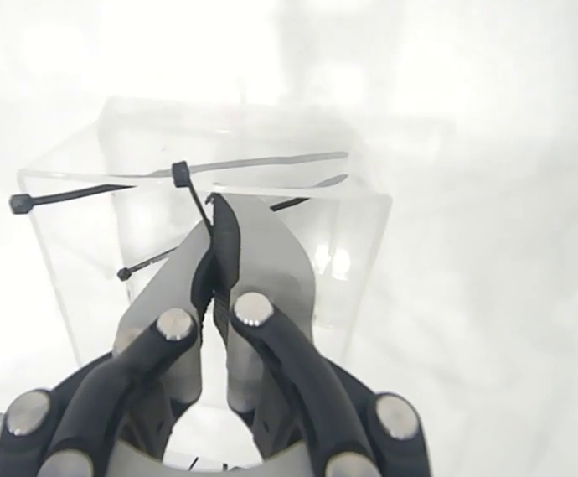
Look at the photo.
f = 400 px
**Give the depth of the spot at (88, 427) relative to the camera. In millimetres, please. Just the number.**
60

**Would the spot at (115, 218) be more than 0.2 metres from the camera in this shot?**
No.

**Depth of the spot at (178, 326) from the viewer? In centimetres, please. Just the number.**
7.5

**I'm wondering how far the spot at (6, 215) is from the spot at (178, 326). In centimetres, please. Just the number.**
11.8

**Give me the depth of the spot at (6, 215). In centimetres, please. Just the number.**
13.9

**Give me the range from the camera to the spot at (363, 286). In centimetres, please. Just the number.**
15.8

